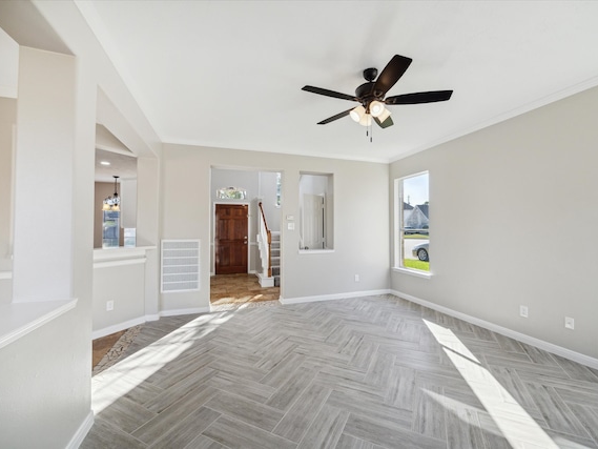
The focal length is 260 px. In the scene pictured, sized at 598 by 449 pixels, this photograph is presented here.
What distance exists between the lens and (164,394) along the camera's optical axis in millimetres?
2148

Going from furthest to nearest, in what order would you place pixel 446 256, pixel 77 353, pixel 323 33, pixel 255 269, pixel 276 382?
pixel 255 269 → pixel 446 256 → pixel 276 382 → pixel 323 33 → pixel 77 353

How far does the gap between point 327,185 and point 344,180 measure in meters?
0.45

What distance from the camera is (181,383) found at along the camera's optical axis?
2.30 metres

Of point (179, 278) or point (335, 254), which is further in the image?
point (335, 254)

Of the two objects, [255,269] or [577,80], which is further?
[255,269]

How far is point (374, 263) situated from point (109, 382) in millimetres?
4342

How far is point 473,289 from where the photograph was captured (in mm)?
3605

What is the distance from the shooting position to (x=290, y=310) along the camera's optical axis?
4.27m

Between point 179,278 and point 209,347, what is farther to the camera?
point 179,278

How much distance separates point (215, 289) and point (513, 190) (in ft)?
18.1

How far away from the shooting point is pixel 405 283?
4905 millimetres

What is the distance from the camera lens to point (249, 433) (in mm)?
1735

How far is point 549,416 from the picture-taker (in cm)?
182

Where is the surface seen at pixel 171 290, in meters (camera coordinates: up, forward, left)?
(-1.03, 4.11, 1.97)

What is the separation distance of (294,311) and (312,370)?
5.70ft

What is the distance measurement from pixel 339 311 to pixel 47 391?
348cm

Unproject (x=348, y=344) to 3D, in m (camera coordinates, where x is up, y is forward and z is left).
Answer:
(-1.40, 3.03, -0.58)

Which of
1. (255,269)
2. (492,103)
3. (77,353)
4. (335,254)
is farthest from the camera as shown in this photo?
(255,269)

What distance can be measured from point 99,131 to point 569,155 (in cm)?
587

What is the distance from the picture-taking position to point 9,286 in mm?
2665

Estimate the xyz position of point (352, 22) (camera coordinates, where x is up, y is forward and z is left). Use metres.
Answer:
(1.42, 1.84, -0.38)

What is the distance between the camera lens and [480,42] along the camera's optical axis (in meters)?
2.00
